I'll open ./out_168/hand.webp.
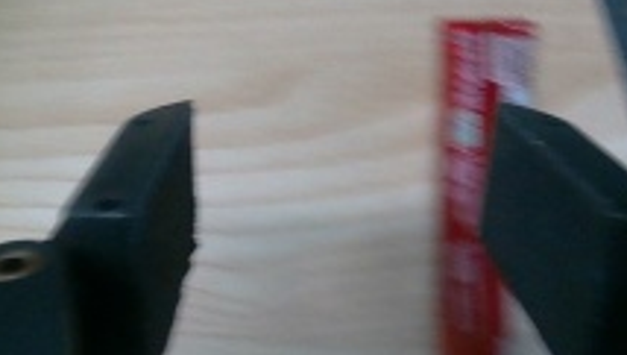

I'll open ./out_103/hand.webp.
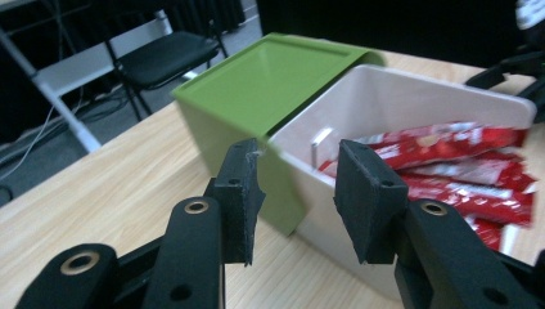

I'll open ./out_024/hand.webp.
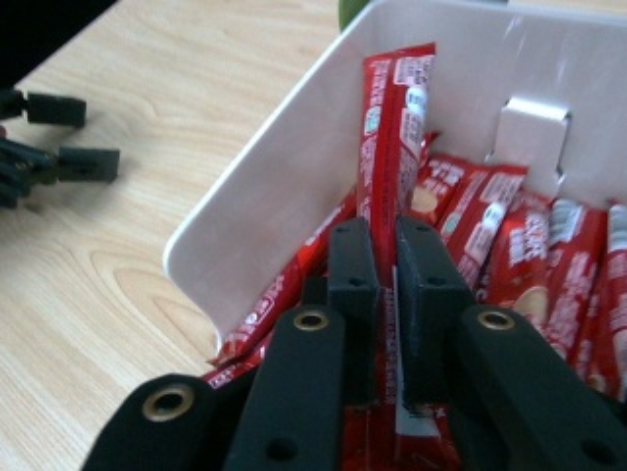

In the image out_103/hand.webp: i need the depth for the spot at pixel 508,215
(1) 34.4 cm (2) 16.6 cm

(2)

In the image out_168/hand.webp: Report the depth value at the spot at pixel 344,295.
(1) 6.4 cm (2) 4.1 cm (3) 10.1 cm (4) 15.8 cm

(4)

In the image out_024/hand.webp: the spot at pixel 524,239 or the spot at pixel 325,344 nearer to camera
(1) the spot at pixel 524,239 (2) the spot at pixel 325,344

(2)

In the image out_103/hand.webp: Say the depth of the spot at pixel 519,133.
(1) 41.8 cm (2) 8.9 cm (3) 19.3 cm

(3)

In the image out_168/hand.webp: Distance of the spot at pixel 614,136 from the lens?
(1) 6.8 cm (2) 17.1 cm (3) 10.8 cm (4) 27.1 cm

(2)

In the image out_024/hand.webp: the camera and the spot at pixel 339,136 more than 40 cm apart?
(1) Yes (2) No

(2)

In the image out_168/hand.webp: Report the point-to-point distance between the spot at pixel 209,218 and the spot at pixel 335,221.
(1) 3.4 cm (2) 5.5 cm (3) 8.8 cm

(1)

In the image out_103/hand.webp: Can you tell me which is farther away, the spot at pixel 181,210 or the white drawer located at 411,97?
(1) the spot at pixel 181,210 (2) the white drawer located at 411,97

(2)

